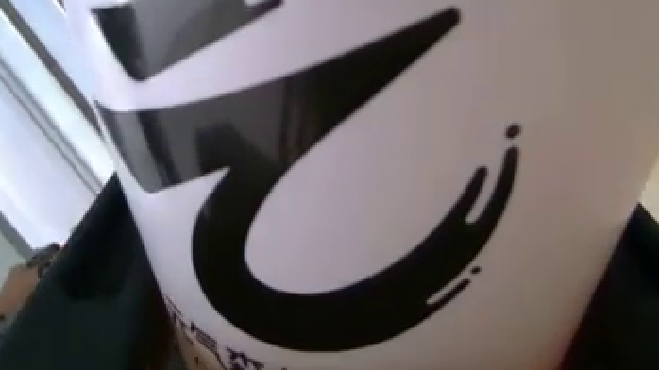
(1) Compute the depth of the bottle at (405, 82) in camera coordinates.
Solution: Depth: 2.2 in.
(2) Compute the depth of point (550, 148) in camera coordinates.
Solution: Depth: 2.5 in.
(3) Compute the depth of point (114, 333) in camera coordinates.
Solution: Depth: 3.0 in.
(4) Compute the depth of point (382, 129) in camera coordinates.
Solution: Depth: 2.3 in.
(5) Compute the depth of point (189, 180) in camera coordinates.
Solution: Depth: 2.6 in.
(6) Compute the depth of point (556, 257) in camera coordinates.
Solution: Depth: 2.8 in.
